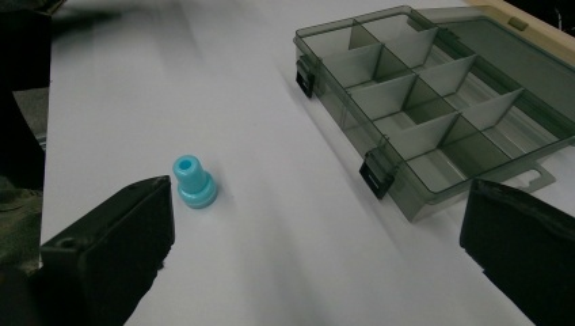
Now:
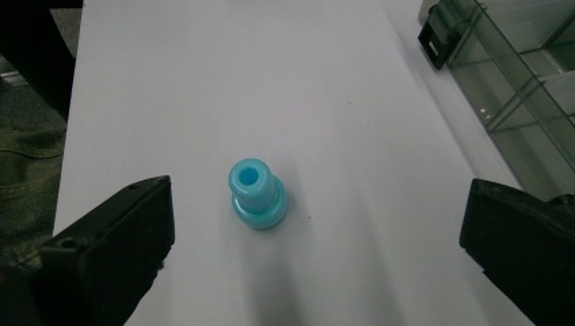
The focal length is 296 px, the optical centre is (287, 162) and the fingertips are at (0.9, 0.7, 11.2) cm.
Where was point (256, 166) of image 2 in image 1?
[190, 158]
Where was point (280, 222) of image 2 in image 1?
[211, 202]
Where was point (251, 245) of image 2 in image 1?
[190, 220]
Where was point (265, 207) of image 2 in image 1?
[198, 187]
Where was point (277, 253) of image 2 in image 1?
[210, 222]
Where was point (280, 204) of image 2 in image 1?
[209, 186]
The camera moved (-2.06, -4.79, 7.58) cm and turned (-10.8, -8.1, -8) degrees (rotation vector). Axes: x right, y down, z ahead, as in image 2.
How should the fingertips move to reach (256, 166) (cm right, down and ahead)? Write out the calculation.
Same point in image 1: (190, 158)
Lens distortion: small
Without the rotation = (190, 158) rotated by (10.8, 8.1, 8) degrees = (238, 92)
Shift in y = 92 - 166 = -74 px
Pixels from centre = 92 - 162 = -70 px
Depth = (focal length · move down - pixels from centre · move ahead) / shift = (296 · (-4.79) - (-70) · 7.58) / (-74) = (-1417.84 - (-530.6)) / (-74) = -887.24 / (-74) = 12.0 cm
Right of the camera = (x - centre x) · depth / focal length = (256 - 287) · 12.0 / 296 = -1.3 cm
Down from the camera = (y - centre y) · depth / focal length = (166 - 162) · 12.0 / 296 = 0.2 cm
Offset = (right, down, depth) - fingertips = (-1.3, 0.2, 12.0) - (0.9, 0.7, 11.2) = (-2.2, -0.5, 0.8) cm
Between the fingers? maybe
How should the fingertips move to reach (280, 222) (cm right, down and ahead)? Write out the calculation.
Same point in image 1: (211, 202)
Lens distortion: small
Without the rotation = (211, 202) rotated by (10.8, 8.1, 8) degrees = (254, 138)
Shift in y = 138 - 222 = -84 px
Pixels from centre = 138 - 162 = -24 px
Depth = (focal length · move down - pixels from centre · move ahead) / shift = (296 · (-4.79) - (-24) · 7.58) / (-84) = (-1417.84 - (-181.92)) / (-84) = -1235.92 / (-84) = 14.7 cm
Right of the camera = (x - centre x) · depth / focal length = (280 - 287) · 14.7 / 296 = -0.3 cm
Down from the camera = (y - centre y) · depth / focal length = (222 - 162) · 14.7 / 296 = 3.0 cm
Offset = (right, down, depth) - fingertips = (-0.3, 3.0, 14.7) - (0.9, 0.7, 11.2) = (-1.2, 2.3, 3.5) cm
Between the fingers? no
